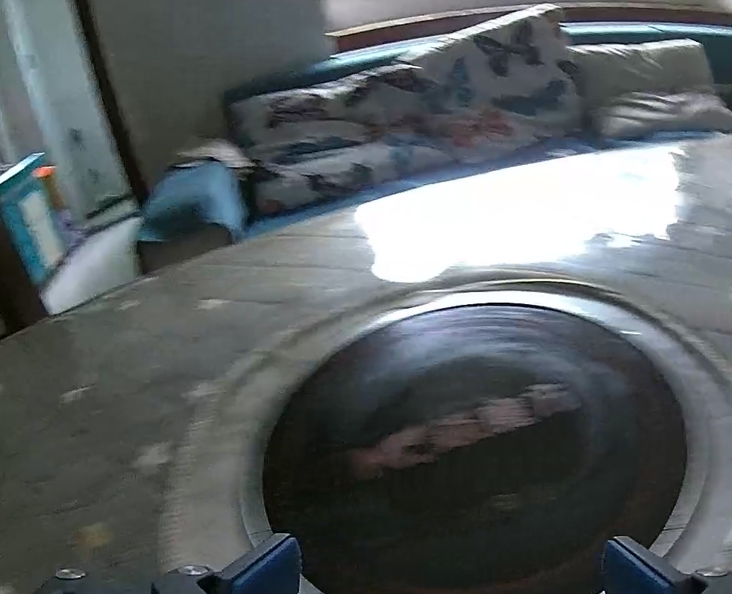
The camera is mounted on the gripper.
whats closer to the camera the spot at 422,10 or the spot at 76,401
The spot at 76,401.
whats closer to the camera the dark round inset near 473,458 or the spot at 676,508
The spot at 676,508.
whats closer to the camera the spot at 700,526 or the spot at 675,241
The spot at 700,526.
